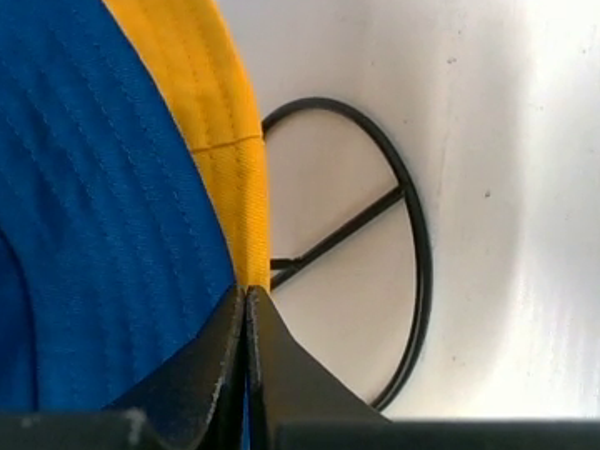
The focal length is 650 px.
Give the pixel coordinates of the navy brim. column 72, row 152
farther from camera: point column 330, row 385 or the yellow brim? yellow brim
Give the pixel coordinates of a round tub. Not found.
